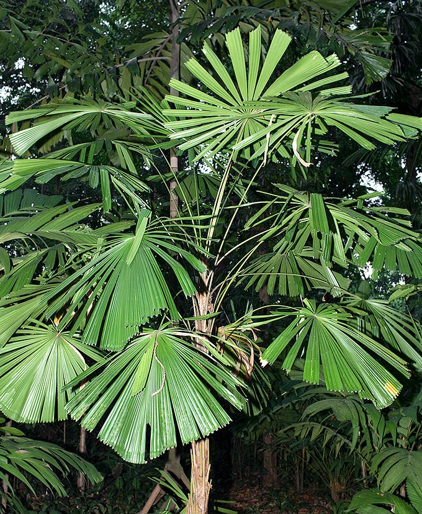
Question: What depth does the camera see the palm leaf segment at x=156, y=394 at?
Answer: About 343.2 cm.

